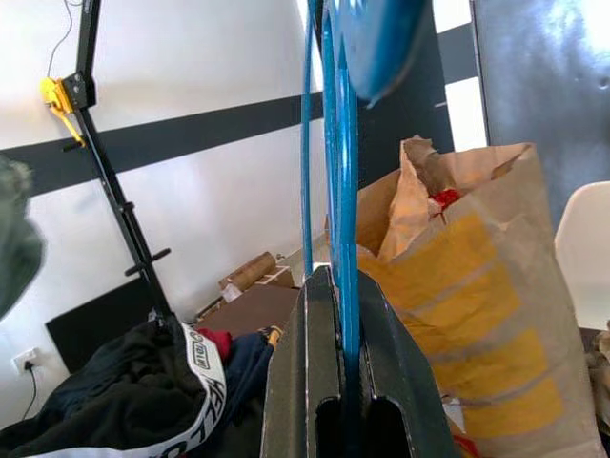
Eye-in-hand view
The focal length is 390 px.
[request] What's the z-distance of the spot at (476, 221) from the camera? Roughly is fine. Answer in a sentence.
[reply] In camera coordinates, the spot at (476, 221) has a depth of 279 millimeters.
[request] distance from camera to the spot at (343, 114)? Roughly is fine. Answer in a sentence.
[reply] As far as I can tell, the spot at (343, 114) is 72 millimeters from the camera.
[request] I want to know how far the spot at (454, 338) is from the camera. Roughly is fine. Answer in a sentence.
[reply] The spot at (454, 338) is at a depth of 264 millimeters.
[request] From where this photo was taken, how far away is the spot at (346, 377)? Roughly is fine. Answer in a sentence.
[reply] Along the camera's viewing axis, the spot at (346, 377) is 71 millimeters out.
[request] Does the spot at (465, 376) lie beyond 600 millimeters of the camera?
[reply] no
